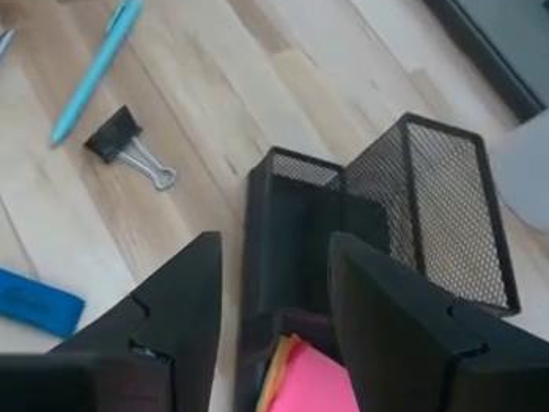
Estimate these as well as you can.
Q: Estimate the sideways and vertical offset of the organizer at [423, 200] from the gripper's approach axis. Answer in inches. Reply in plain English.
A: The in-plane displacement from the gripper axis to the organizer at [423, 200] amounts to 3.7 in to the right and 2.3 in down.
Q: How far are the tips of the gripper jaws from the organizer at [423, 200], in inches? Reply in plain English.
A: The straight-line distance between the gripper tips and the organizer at [423, 200] is 7.5 in.
